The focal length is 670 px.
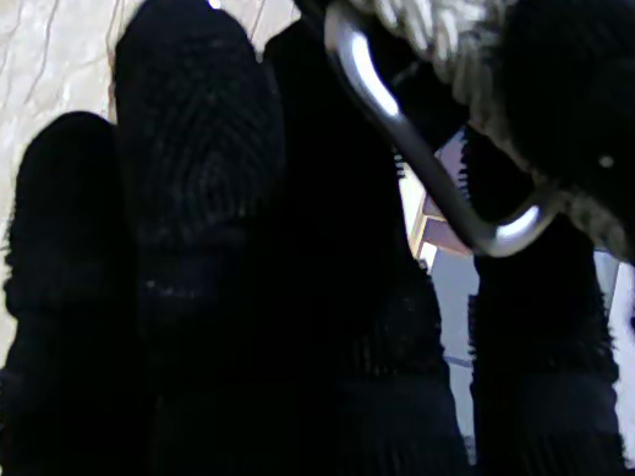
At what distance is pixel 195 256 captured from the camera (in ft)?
0.286

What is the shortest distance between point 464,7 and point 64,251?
0.238 ft

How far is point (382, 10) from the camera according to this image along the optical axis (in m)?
0.086

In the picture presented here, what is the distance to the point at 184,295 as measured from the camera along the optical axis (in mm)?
88

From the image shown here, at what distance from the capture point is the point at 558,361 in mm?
120

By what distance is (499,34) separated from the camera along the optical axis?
0.288 ft

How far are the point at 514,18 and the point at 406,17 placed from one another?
1.4 cm

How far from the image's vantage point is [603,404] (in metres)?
0.120

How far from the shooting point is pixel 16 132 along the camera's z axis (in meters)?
0.275

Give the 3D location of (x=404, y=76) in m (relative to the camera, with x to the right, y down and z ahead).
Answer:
(0.013, -0.023, 0.093)

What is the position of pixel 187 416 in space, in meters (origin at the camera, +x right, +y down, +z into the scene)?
(-0.017, 0.024, 0.093)

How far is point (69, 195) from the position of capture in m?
0.111

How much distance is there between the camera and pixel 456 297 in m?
0.388

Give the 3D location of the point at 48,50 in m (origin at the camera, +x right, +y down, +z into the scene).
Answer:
(-0.109, -0.077, 0.277)
